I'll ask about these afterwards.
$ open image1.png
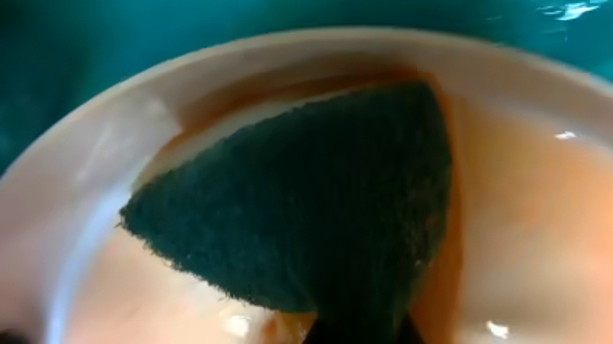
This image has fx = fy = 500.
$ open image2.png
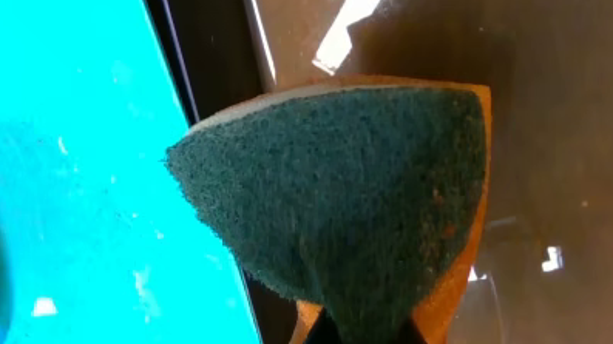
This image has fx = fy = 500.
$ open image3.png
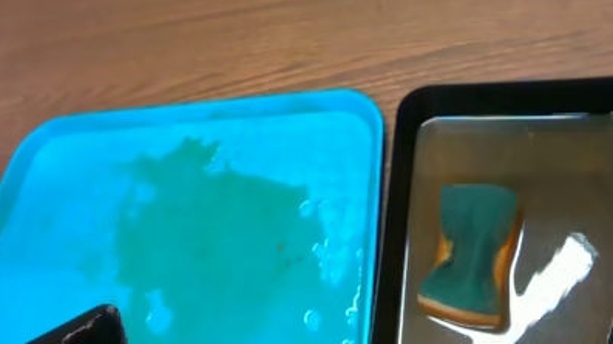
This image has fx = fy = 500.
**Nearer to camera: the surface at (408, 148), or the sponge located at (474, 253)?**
sponge located at (474, 253)

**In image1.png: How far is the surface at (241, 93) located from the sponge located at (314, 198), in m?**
0.032

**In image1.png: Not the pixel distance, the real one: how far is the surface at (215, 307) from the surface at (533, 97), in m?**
0.082

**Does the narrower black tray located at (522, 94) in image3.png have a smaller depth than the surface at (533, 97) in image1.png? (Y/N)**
N

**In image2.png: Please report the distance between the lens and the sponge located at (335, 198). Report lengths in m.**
0.083

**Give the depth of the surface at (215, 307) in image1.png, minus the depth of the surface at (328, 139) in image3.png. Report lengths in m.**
-0.332

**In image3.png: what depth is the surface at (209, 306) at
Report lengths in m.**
0.420

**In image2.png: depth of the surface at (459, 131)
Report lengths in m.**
0.082

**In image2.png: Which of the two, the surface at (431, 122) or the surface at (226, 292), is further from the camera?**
surface at (226, 292)

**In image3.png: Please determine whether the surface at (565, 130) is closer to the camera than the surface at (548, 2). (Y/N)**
Y

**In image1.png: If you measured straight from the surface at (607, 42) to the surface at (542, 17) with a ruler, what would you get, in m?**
0.012

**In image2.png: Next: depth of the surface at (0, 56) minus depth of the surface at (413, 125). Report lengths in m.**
0.118

